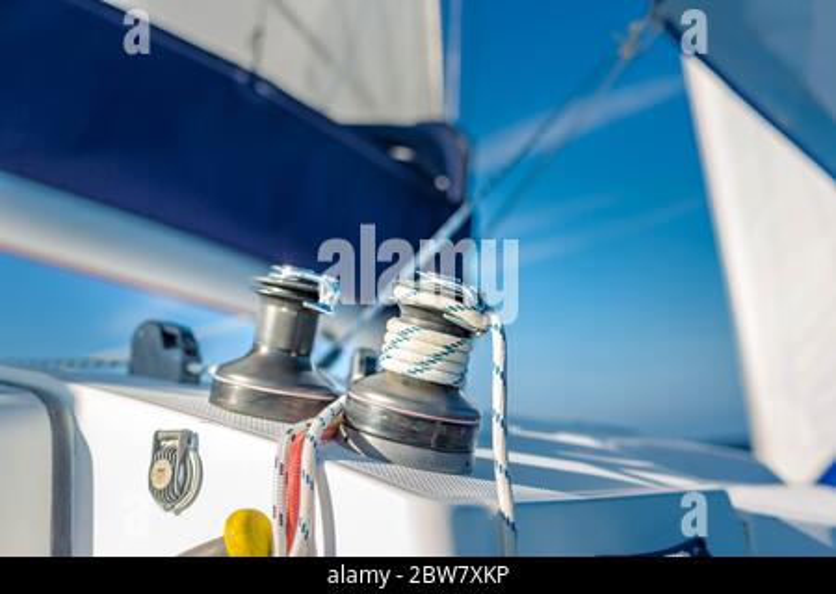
| the stainless steel winch @ <417, 401> width estimate | 0.113m. |
| the stainless steel winch @ <417, 401> size along longest axis | 0.165m. |
| the stainless steel winch @ <417, 401> distance from viewpoint | 0.899m. |
